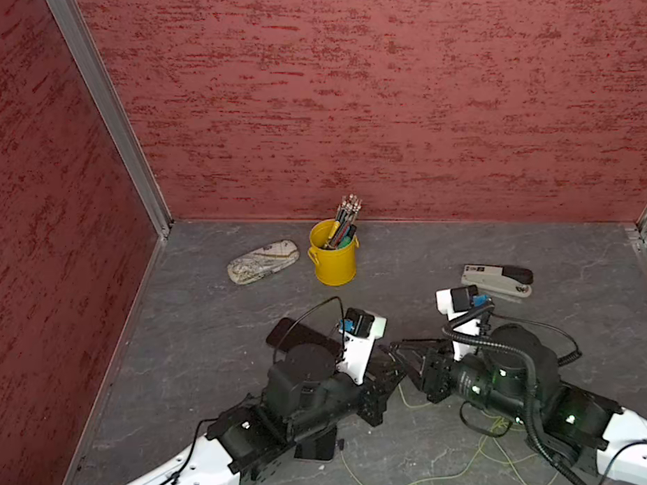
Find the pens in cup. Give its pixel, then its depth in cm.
(342, 237), 104.9 cm
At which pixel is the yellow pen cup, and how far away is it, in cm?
(336, 267), 108.4 cm
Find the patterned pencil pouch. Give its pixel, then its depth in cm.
(267, 258), 112.2 cm
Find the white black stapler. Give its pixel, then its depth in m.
(501, 280), 1.089 m
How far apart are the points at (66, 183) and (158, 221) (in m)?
0.336
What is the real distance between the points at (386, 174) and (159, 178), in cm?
52.3
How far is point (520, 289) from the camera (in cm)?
110.3
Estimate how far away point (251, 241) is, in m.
1.216
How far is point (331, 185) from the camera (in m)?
1.181
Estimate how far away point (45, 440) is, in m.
0.852
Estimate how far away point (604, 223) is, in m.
1.248
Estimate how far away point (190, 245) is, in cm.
120.4
